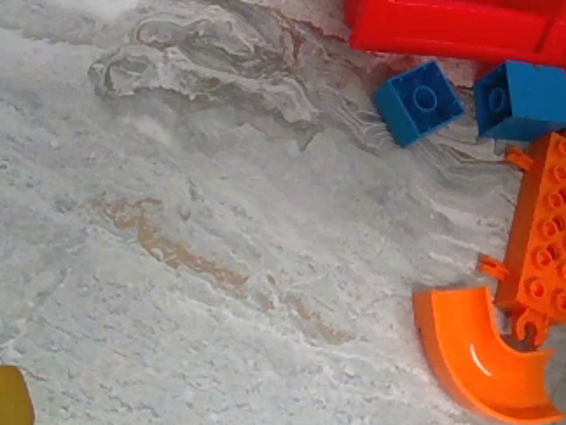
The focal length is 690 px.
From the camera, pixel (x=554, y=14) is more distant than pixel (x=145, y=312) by 45 mm.
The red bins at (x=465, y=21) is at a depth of 318 mm.
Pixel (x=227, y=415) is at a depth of 287 mm.
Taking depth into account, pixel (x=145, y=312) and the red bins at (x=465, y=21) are 196 mm apart.
